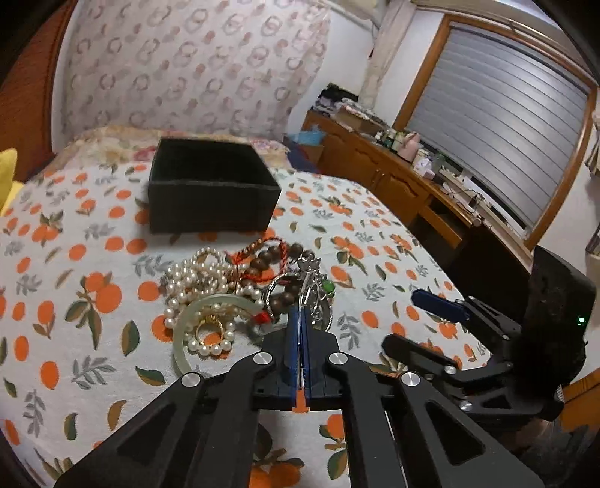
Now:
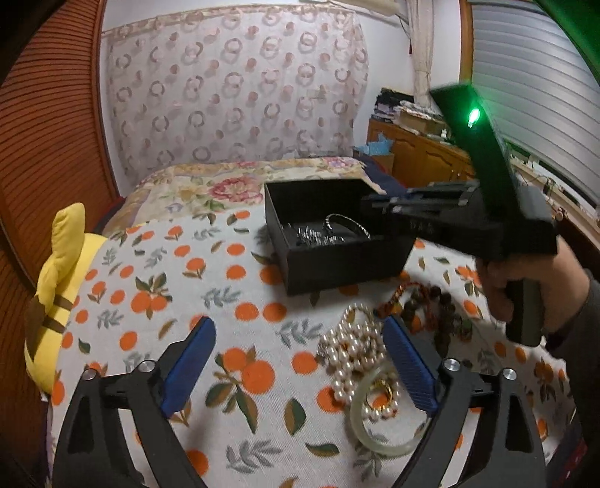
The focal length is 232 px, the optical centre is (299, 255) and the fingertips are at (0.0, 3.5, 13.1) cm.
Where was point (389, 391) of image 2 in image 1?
[221, 329]
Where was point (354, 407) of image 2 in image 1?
[176, 333]
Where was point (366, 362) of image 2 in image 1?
[198, 294]
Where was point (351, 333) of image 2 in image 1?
[193, 269]
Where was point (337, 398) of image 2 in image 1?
[166, 325]
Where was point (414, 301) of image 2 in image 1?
[269, 253]
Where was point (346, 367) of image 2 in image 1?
[179, 297]
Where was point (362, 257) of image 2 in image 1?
[218, 203]
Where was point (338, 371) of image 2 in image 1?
[172, 299]
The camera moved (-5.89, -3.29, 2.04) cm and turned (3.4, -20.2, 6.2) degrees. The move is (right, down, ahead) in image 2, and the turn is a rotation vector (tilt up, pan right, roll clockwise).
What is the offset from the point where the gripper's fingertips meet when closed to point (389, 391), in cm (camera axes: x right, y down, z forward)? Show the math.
In image 1: (221, 329)
Lens distortion: too large to triangulate
Depth by eye ≈ 13.8 cm
Right of the camera ≈ 6.5 cm
Down from the camera ≈ 9.8 cm
From the fingertips = (right, down, depth) − fingertips = (6.5, 9.8, 13.8) − (0.0, 3.5, 13.1) = (6.5, 6.3, 0.7) cm
Between the fingers? no
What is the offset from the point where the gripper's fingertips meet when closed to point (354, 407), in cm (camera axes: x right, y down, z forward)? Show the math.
In image 1: (176, 333)
Lens distortion: too large to triangulate
Depth by eye ≈ 12.0 cm
Right of the camera ≈ 3.5 cm
Down from the camera ≈ 9.5 cm
From the fingertips = (right, down, depth) − fingertips = (3.5, 9.5, 12.0) − (0.0, 3.5, 13.1) = (3.5, 6.0, -1.1) cm
Between the fingers? no
